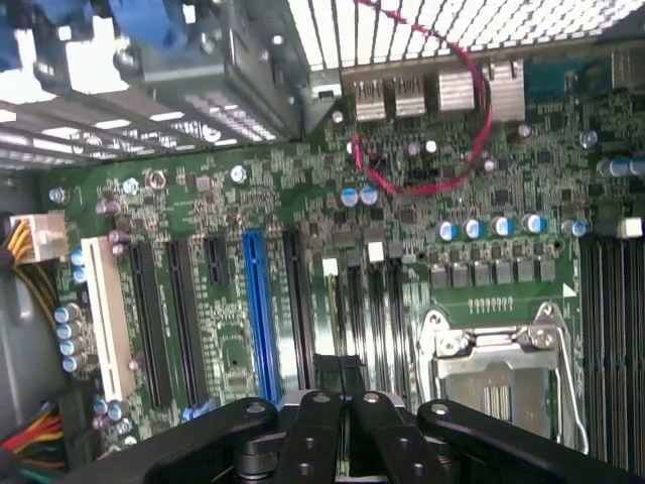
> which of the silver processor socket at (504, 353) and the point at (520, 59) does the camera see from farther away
The silver processor socket at (504, 353)
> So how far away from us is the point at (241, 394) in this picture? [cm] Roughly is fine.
22 cm
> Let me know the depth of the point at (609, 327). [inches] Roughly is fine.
8 in
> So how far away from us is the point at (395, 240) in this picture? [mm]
200 mm
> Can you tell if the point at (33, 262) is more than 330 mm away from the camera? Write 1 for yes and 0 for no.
0
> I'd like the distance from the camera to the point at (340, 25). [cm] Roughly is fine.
12 cm
